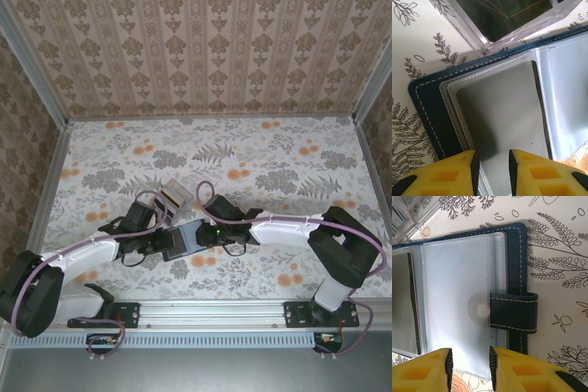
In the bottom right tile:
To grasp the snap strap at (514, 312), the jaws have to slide right.
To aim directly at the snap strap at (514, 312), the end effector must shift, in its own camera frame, up.
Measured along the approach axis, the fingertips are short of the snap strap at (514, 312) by 0.7 cm.
